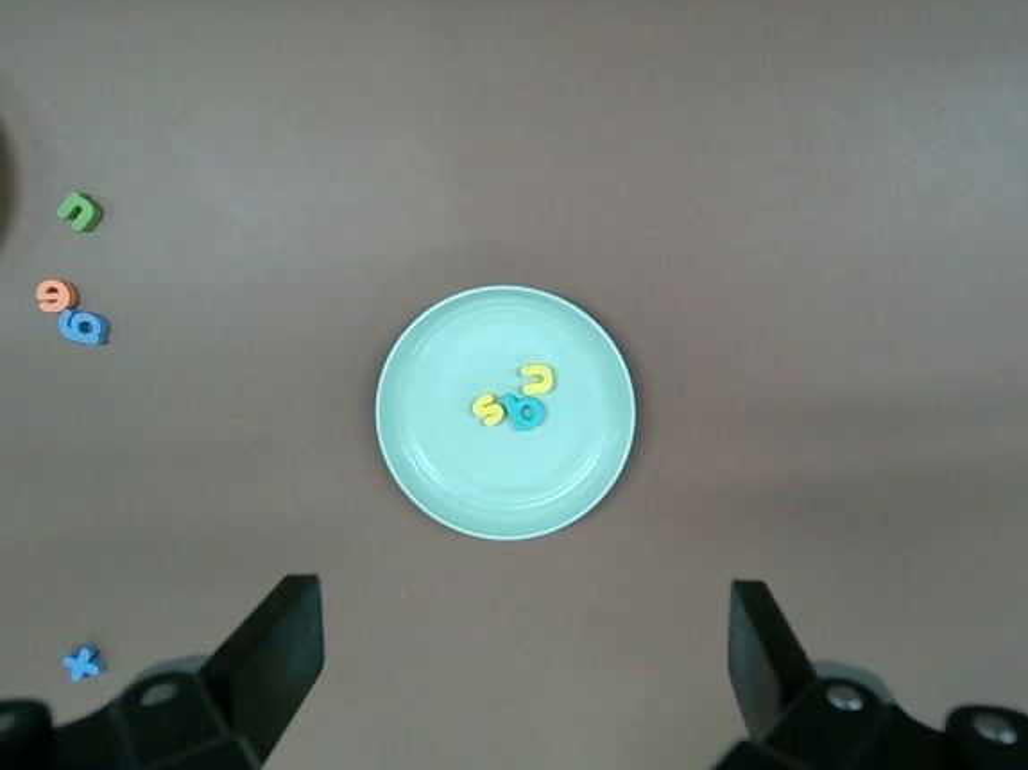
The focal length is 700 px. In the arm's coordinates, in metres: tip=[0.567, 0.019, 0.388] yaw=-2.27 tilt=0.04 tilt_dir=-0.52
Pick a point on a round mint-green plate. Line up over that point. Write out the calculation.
Round mint-green plate: at (498, 482)
Where the gripper would land: (563, 382)
Error right in the image ≈ -0.053 m
Error up in the image ≈ -0.081 m
Image right, in the arm's axes = (cos(yaw), sin(yaw)) = (cos(-2.27), sin(-2.27)) = (-0.644, -0.765)
Image up, in the arm's axes = (-sin(yaw), cos(yaw)) = (0.765, -0.644)
Move = error right × image right + error up × image up = -0.053 × (-0.644, -0.765) + (-0.081) × (0.765, -0.644) = (-0.028, 0.093) m
Goal = tip + move = (0.567, 0.019) + (-0.028, 0.093) = (0.539, 0.112) m
Distance to move = √((-0.028)² + 0.093²) = 0.097 m
Already lined up (within 0.02 m)? 0.097 ≥ 0.02, so no
